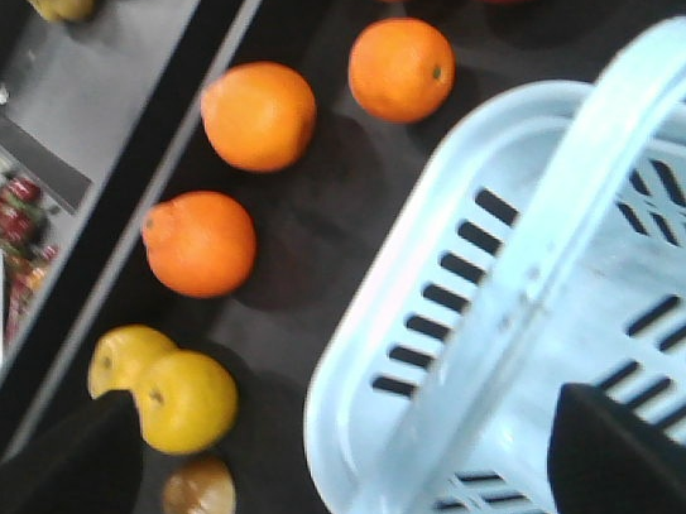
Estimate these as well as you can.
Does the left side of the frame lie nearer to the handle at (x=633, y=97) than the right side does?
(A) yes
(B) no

B

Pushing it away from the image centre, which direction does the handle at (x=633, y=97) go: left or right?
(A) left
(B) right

B

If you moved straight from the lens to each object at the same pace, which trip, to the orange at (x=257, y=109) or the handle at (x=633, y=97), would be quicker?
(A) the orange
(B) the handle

B

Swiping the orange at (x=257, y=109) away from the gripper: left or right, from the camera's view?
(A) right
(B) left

B

